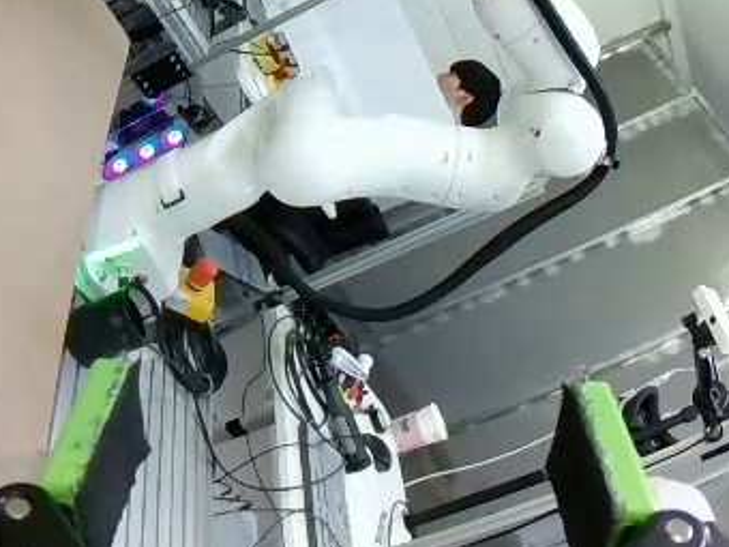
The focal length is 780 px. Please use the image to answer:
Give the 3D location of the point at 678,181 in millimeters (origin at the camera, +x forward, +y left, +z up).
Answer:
(3038, -1306, 356)

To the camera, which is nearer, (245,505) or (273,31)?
(245,505)

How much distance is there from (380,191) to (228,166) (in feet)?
0.60

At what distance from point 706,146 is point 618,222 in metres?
0.57

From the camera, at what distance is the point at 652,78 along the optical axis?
3398 millimetres

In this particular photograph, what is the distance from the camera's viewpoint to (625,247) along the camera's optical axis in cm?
291.2

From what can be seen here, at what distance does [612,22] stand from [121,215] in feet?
10.26

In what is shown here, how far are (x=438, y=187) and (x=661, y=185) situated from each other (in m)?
2.41

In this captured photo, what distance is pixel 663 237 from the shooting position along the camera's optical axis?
9.476 ft

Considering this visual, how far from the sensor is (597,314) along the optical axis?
2.77 m

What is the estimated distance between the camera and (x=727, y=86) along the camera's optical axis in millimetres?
3050

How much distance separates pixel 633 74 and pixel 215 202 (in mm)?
3037

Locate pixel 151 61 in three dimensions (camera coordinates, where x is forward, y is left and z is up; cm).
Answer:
(187.0, 53.9, 53.5)

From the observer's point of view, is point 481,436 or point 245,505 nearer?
point 245,505

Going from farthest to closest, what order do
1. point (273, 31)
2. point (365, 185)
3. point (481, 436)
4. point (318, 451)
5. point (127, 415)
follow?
point (481, 436), point (273, 31), point (318, 451), point (365, 185), point (127, 415)

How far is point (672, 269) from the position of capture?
2.79m

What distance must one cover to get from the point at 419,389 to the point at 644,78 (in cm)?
183.5

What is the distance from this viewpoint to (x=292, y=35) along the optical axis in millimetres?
1794

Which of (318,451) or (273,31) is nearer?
(318,451)

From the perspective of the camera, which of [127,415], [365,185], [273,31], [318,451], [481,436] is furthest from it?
[481,436]

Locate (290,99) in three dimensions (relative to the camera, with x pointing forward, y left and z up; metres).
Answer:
(0.918, 0.088, 0.209)

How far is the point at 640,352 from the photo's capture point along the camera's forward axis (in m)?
2.58

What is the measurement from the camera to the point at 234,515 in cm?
104.6
